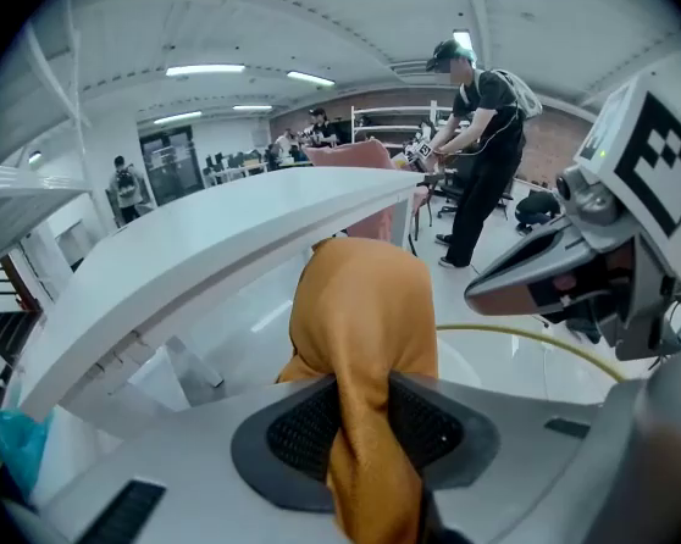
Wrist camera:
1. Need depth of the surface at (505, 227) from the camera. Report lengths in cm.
It's 216.3 cm away.
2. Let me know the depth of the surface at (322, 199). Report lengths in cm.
It's 21.8 cm away.
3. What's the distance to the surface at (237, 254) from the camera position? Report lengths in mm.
Approximately 151 mm.
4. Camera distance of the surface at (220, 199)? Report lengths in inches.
Estimated at 12.5 in.
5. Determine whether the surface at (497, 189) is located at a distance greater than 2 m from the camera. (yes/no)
no
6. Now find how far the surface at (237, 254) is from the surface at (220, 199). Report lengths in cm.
They're about 25.3 cm apart.
